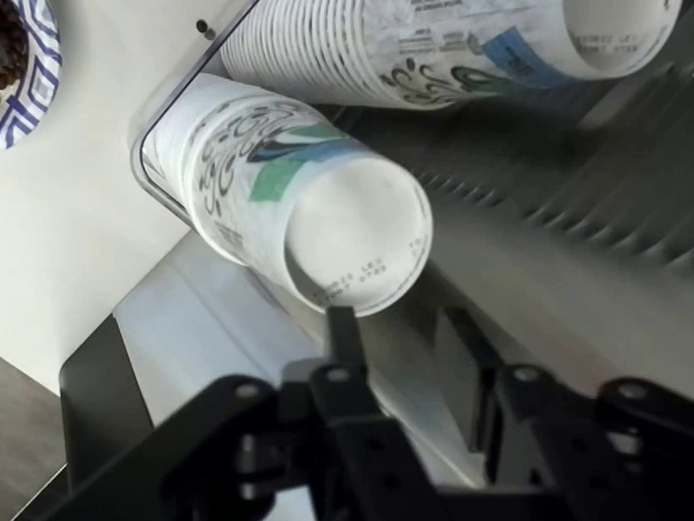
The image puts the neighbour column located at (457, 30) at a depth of 25.8 cm.
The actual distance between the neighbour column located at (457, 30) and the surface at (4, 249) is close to 37.5 cm.
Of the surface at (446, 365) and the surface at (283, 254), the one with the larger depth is the surface at (283, 254).
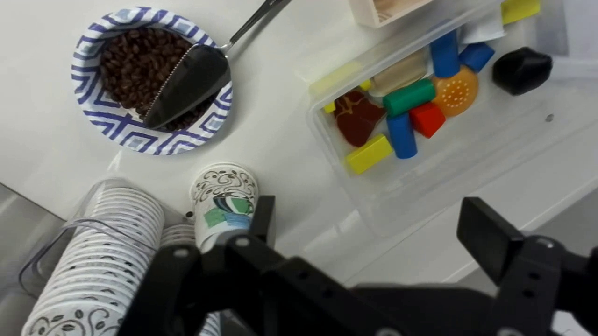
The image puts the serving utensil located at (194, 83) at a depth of 34.6 cm.
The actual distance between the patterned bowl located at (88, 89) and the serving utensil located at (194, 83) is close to 10.1 cm.
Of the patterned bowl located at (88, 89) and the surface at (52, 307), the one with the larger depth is the patterned bowl located at (88, 89).
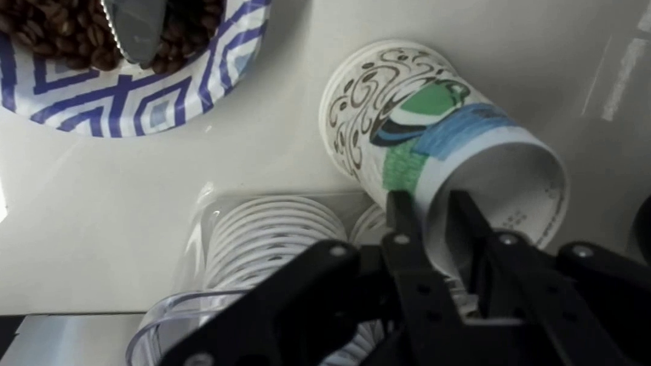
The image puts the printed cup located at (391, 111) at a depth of 19.1 cm.
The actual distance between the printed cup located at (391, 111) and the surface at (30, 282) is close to 25.8 cm.
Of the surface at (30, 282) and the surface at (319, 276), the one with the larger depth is the surface at (30, 282).
